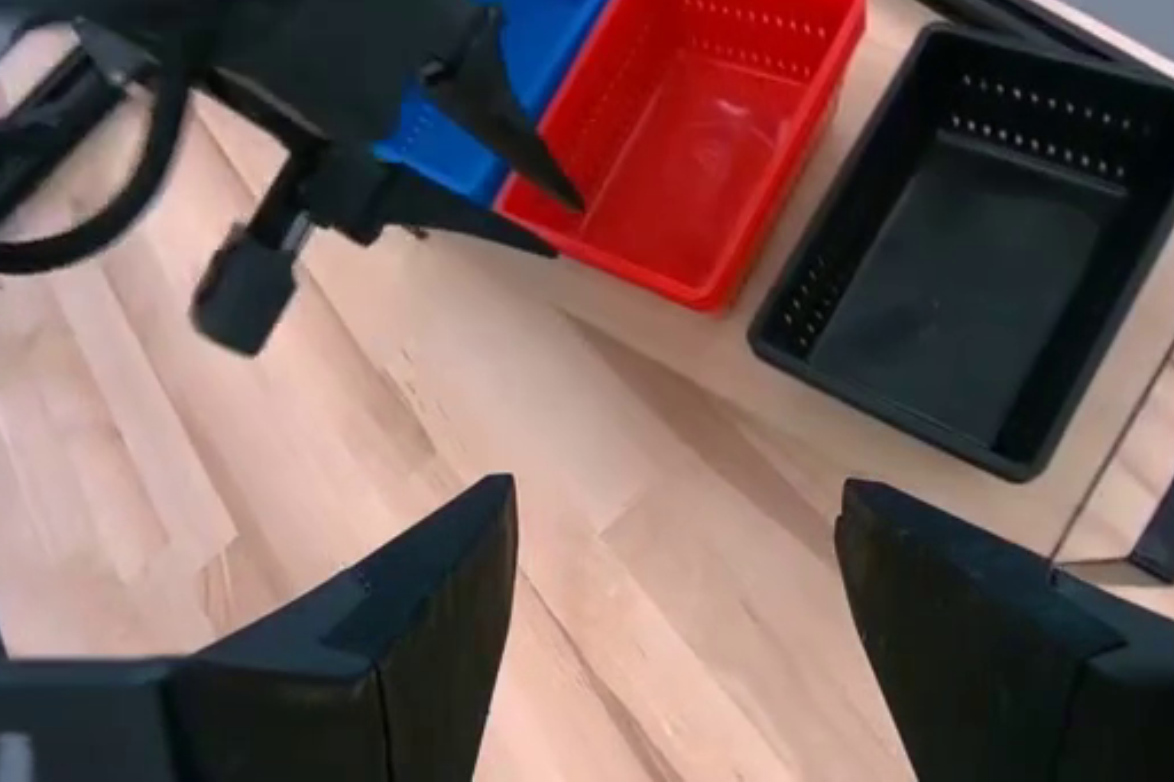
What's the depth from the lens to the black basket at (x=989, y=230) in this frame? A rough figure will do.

Roughly 33cm.

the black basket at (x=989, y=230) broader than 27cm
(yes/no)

No.

